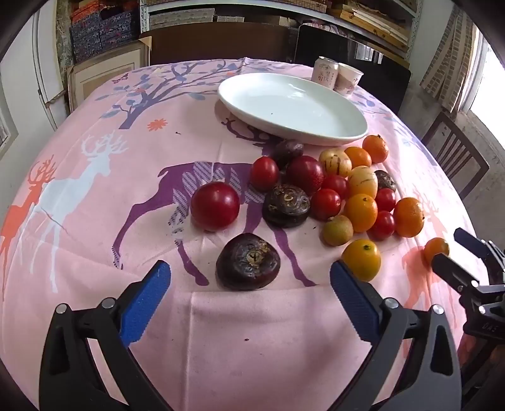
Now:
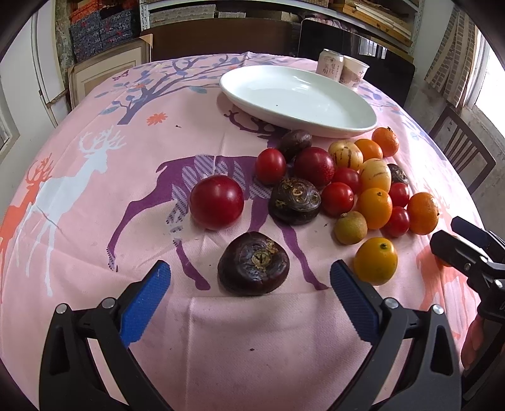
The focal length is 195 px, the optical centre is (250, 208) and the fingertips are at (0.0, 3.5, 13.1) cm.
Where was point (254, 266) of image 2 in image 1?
[248, 264]
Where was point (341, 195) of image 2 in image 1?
[329, 201]
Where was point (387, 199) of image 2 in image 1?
[372, 203]
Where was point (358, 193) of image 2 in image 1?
[345, 198]
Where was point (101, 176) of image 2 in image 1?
[105, 179]
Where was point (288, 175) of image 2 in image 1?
[280, 182]
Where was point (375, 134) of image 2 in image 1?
[366, 141]
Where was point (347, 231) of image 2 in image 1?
[334, 233]
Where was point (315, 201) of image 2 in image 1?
[304, 206]
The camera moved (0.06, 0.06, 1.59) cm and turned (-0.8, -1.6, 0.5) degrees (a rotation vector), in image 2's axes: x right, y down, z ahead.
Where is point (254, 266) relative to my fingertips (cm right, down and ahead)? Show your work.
In image 1: (248, 264)
Lens distortion: small
With the camera's turn undone = (248, 264) rotated by (0.8, 1.6, -0.5) degrees = (254, 261)
Shift in y = 261 - 266 = -5 px, too small to triangulate
Depth: about 11.7 cm
Right of the camera = (x - centre x) * depth / focal length = (254 - 250) * 11.7 / 195 = 0.2 cm
Down from the camera = (y - centre y) * depth / focal length = (266 - 208) * 11.7 / 195 = 3.5 cm
From the fingertips = (right, down, depth) - fingertips = (0.2, 3.5, 11.7) - (0.0, 3.5, 13.1) = (0.2, 0.0, -1.4) cm
If I closed now, would that point be between the fingertips? yes
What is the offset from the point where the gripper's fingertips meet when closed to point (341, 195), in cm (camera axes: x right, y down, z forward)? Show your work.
In image 1: (329, 201)
Lens distortion: small
With the camera's turn undone = (329, 201) rotated by (0.8, 1.6, -0.5) degrees = (335, 197)
Shift in x = 335 - 341 = -6 px, too small to triangulate
Depth: about 14.8 cm
Right of the camera: about 7.5 cm
Down from the camera: about -1.0 cm
From the fingertips = (right, down, depth) - fingertips = (7.5, -1.0, 14.8) - (0.0, 3.5, 13.1) = (7.5, -4.5, 1.7) cm
If I closed now, would that point be between the fingertips? no
